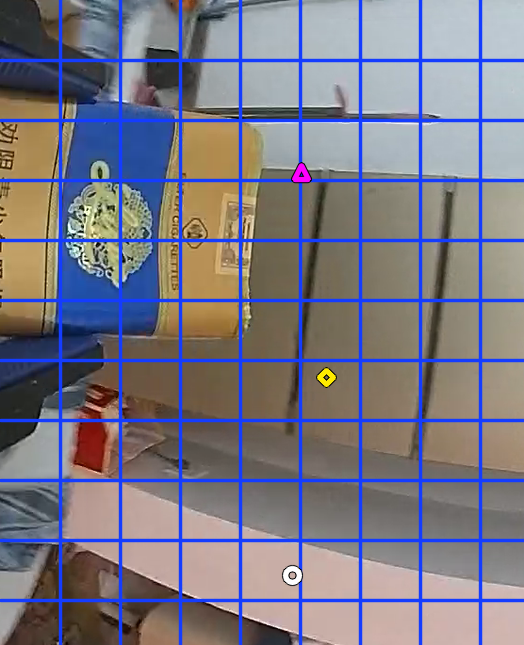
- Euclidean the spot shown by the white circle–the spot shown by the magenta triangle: 861 mm
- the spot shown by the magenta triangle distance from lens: 1102 mm
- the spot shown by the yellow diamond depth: 1088 mm
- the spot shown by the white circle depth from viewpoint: 1196 mm
